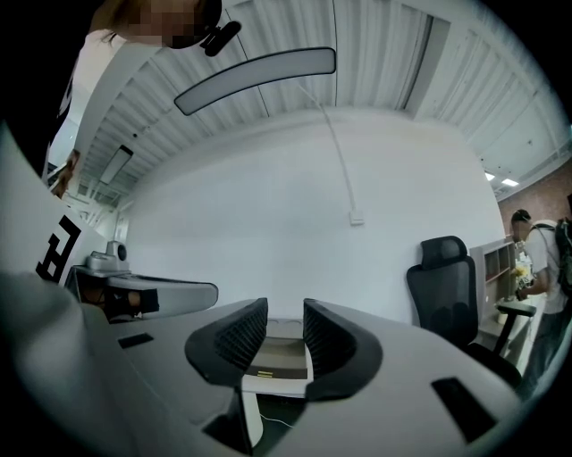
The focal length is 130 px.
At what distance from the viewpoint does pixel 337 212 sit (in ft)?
2.785

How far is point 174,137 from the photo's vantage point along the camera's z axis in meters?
1.279

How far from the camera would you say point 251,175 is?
41.94 inches

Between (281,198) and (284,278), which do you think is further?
(281,198)

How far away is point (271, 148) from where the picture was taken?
43.83 inches

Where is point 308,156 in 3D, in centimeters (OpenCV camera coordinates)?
(18.7, -58.9, 101.1)

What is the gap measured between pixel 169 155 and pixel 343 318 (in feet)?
8.590

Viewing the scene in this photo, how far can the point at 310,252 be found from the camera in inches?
32.14

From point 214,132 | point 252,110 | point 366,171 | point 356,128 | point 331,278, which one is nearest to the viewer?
point 331,278

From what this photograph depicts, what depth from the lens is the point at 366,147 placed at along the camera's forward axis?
0.941 meters

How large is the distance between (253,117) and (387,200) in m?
1.610

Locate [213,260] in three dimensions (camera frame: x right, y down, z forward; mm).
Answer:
(-546, 237, 929)

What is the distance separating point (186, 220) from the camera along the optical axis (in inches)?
42.85

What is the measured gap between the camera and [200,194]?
113.7 cm

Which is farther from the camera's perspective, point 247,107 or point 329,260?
point 247,107

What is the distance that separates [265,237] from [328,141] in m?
0.975

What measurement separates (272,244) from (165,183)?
1.692 m
